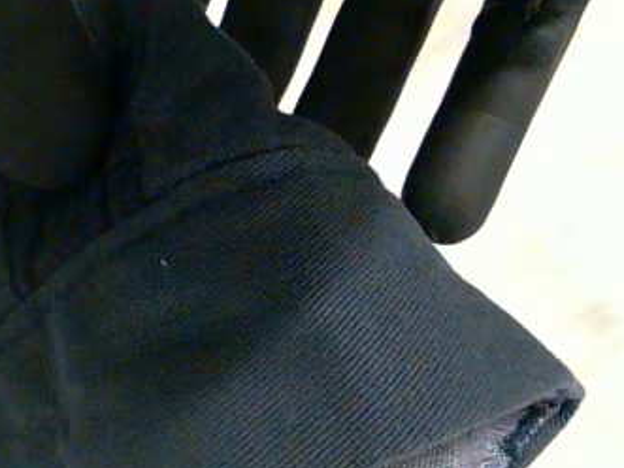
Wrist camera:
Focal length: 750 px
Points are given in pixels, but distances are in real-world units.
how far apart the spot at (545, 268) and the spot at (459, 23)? roughly 8.6 inches
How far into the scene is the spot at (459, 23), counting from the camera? roughly 25.4 inches
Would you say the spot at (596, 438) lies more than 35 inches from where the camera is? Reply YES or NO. NO
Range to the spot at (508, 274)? roughly 26.2 inches
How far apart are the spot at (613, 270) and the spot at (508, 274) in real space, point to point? roughly 3.2 inches
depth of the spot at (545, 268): roughly 25.7 inches
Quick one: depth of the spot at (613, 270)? roughly 24.9 inches
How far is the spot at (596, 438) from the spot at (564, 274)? roughly 5.6 inches
